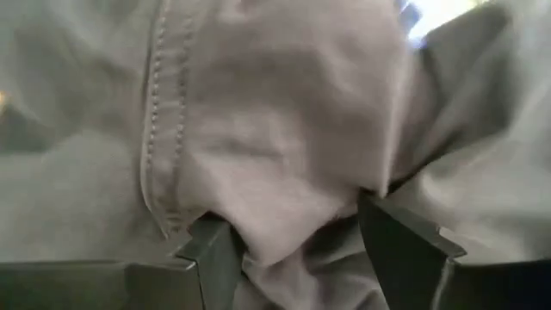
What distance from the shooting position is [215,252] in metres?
0.068

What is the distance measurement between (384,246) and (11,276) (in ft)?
0.274

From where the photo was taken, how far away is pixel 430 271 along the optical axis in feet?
0.212

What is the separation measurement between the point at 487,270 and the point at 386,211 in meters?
0.036

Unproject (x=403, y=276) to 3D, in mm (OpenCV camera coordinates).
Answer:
(34, 33, 75)

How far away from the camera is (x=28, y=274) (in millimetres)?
33

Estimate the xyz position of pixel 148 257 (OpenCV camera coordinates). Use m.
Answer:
(-0.026, 0.021, 0.057)

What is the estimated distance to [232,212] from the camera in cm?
8.3

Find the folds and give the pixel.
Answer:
[275, 129]

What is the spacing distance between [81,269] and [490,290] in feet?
0.211

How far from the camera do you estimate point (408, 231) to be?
7.3 cm

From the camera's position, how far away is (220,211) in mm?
81

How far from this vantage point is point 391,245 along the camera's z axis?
3.18 inches

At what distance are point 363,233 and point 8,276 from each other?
9.2 centimetres

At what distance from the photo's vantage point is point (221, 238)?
7.2 centimetres
